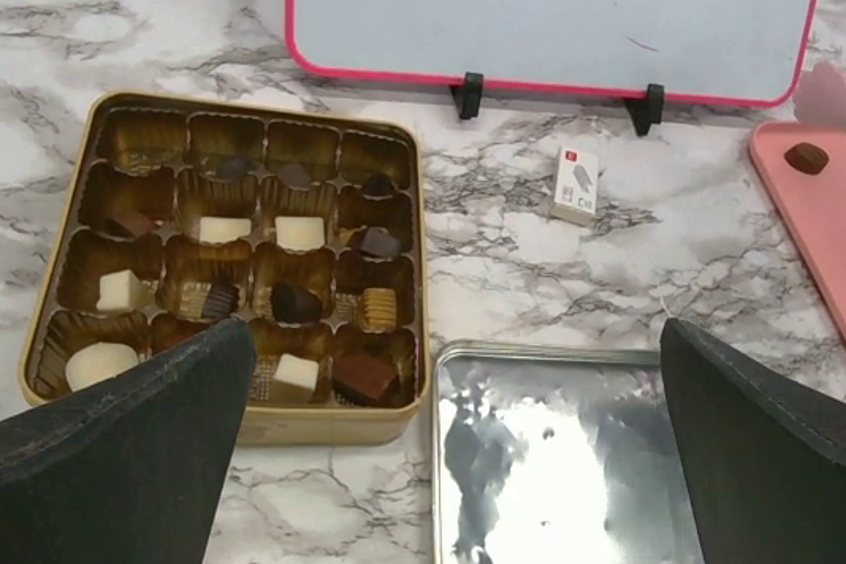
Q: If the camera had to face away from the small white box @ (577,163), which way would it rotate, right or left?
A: left
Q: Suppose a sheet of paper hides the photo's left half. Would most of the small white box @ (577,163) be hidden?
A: no
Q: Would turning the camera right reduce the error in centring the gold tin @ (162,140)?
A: no
